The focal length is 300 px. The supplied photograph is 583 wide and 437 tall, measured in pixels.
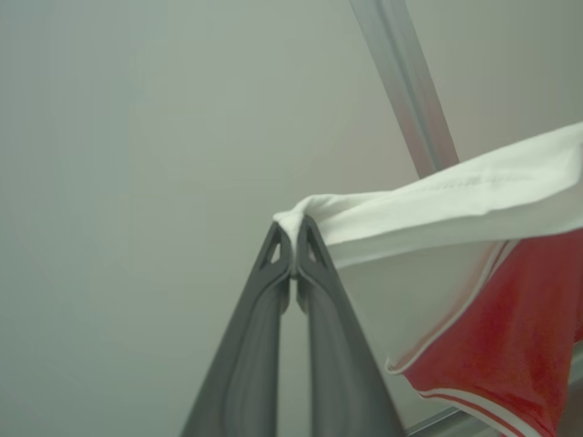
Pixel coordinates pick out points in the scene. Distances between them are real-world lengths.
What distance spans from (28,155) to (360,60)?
0.495 m

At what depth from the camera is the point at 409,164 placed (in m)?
0.433

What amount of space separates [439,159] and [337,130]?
6.22 inches

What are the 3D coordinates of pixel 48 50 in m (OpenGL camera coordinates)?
(-0.337, 0.234, -0.379)

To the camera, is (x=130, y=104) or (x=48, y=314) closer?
(x=130, y=104)

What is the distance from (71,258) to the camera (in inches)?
17.20

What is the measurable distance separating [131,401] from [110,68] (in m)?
0.528

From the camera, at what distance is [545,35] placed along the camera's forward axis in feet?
1.342

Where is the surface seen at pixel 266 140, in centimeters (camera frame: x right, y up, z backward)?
(-3.6, 11.1, -41.7)

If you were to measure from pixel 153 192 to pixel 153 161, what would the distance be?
4.6 centimetres

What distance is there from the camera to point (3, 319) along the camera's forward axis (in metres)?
0.450

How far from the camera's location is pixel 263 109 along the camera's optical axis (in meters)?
0.409

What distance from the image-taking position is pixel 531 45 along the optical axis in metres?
0.412

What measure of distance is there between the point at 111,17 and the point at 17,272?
0.408 metres

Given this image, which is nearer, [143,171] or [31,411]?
[143,171]

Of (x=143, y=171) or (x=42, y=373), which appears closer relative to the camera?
(x=143, y=171)

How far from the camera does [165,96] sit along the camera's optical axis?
15.75 inches

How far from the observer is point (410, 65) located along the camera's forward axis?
410mm

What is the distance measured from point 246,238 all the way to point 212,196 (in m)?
0.079

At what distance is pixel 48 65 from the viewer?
0.383 m

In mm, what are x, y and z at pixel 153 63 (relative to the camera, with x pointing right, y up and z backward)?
(-190, 214, -391)
